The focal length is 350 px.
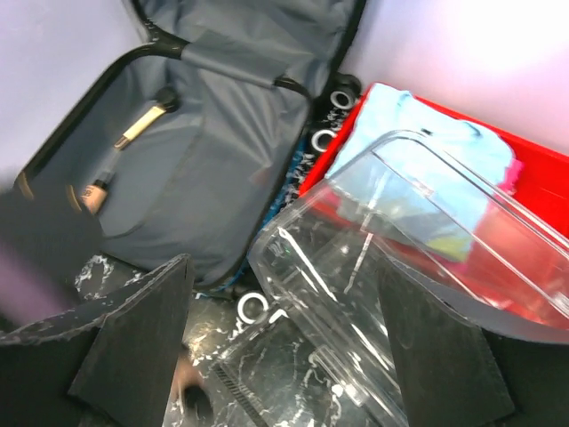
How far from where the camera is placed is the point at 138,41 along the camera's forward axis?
2.905 feet

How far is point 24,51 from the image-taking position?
0.658m

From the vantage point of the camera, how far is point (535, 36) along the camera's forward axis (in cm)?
49.3

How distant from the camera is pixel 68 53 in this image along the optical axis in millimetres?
734

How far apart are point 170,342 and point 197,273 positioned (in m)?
0.452

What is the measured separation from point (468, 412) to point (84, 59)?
3.104 feet

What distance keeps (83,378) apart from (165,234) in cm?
58.7

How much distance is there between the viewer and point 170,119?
29.33 inches

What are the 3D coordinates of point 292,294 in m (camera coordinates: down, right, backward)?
(0.064, 0.004, -0.290)

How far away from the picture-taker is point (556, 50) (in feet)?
1.626

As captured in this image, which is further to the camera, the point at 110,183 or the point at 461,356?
the point at 110,183

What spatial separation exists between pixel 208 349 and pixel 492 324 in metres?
0.536

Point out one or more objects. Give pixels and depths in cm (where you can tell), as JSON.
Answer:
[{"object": "red tray", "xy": [547, 191], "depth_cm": 61.6}, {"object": "clear bin", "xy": [356, 267]}]

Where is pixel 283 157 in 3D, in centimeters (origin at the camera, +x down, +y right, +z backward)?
(-11.2, -0.9, -65.8)

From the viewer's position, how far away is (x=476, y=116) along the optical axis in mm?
653

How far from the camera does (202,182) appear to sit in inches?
26.56

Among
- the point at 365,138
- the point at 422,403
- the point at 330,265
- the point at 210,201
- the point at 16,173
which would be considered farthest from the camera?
the point at 16,173

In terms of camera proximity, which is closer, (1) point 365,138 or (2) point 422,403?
(2) point 422,403
